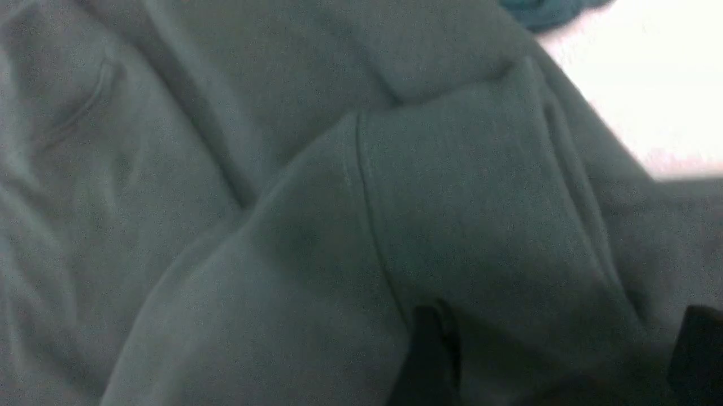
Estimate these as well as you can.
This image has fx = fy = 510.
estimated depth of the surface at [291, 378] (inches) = 6.4
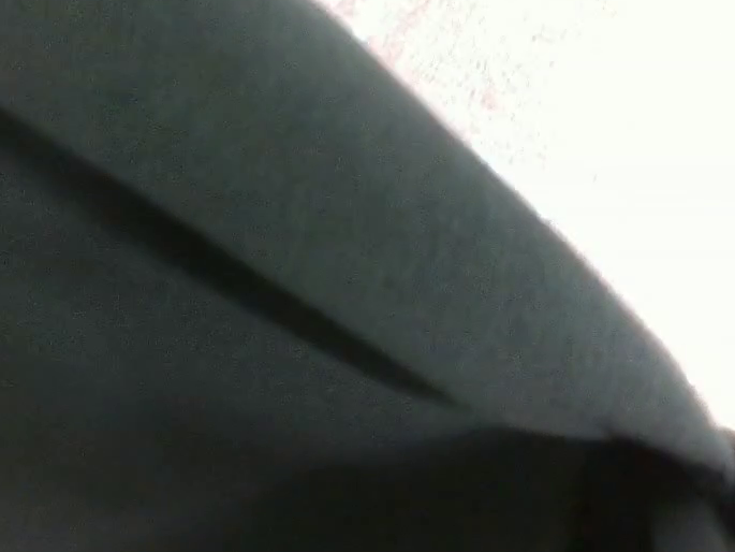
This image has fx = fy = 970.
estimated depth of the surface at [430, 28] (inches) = 6.9
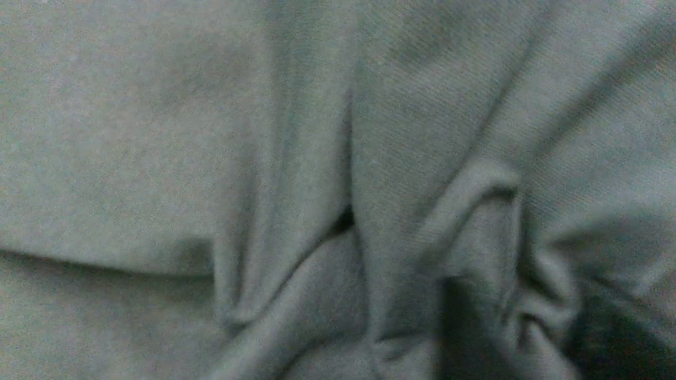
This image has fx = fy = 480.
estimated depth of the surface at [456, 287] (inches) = 4.2
